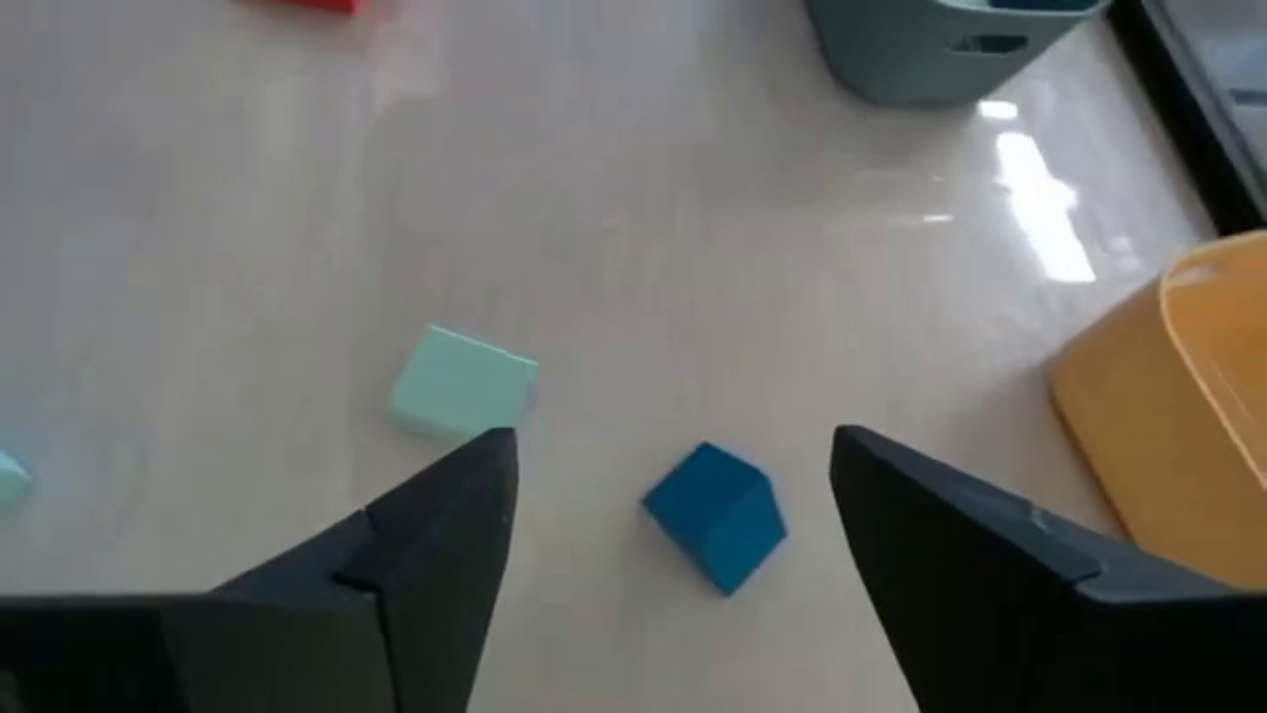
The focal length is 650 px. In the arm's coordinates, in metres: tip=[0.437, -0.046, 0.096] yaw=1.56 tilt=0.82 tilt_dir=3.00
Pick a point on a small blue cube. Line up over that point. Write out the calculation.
Small blue cube: at (713, 517)
Going straight down, the gripper lands at: (617, 552)
Gap right in the image ≈ 0.028 m
Gap up in the image ≈ 0.008 m
Image right, in the arm's axes = (cos(yaw), sin(yaw)) = (cos(1.56), sin(1.56)) = (0.011, 1.000)
Image up, in the arm's axes = (-sin(yaw), cos(yaw)) = (-1.000, 0.011)
Move = gap right * image right + gap up * image up = 0.028 * (0.011, 1.000) + 0.008 * (-1.000, 0.011) = (-0.008, 0.028) m
Target = tip + move = (0.437, -0.046) + (-0.008, 0.028) = (0.429, -0.018) m
Distance to move = sqrt((-0.008)^2 + 0.028^2) = 0.029 m
Lined up already (within 0.02 m)? 0.029 >= 0.02, so no
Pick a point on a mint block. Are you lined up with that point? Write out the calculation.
Mint block: at (460, 383)
Going straight down, the gripper lands at: (617, 552)
Gap right in the image ≈ -0.050 m
Gap up in the image ≈ 0.044 m
Image right, in the arm's axes = (cos(yaw), sin(yaw)) = (cos(1.56), sin(1.56)) = (0.011, 1.000)
Image up, in the arm's axes = (-sin(yaw), cos(yaw)) = (-1.000, 0.011)
Move = gap right * image right + gap up * image up = -0.050 * (0.011, 1.000) + 0.044 * (-1.000, 0.011) = (-0.045, -0.050) m
Target = tip + move = (0.437, -0.046) + (-0.045, -0.050) = (0.392, -0.096) m
Distance to move = sqrt((-0.045)^2 + (-0.050)^2) = 0.067 m
Lined up (within 0.02 m)? 0.067 >= 0.02, so no
